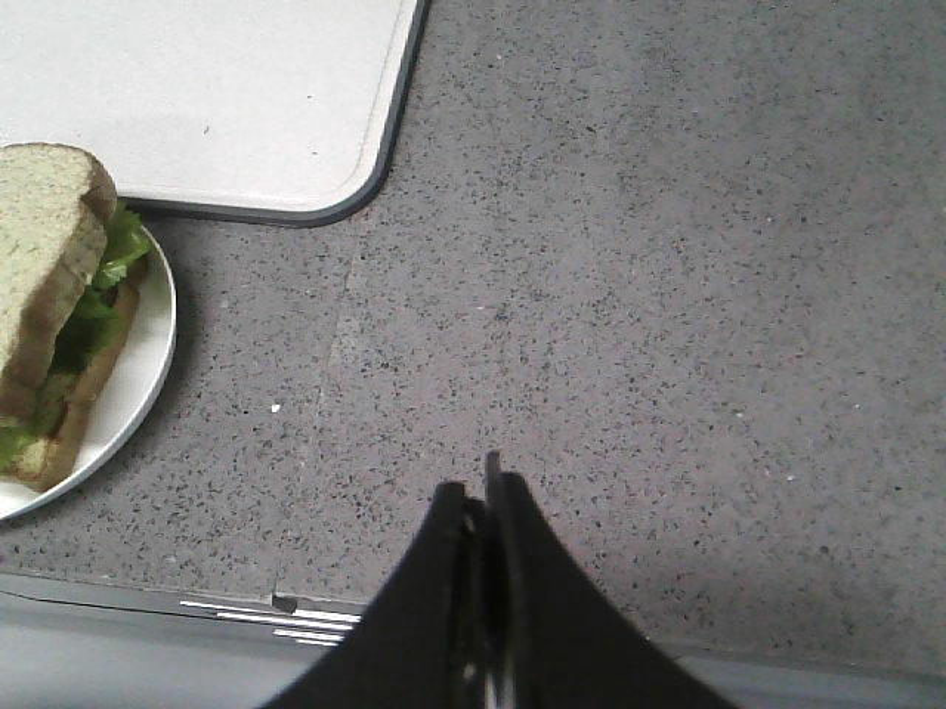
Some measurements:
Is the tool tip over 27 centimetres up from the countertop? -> no
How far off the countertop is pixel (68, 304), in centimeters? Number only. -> 6.1
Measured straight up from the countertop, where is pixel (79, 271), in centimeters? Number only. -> 6.3
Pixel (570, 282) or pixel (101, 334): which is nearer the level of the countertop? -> pixel (570, 282)
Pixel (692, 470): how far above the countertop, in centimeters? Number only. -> 0.0
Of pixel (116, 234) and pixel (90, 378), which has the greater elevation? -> pixel (116, 234)
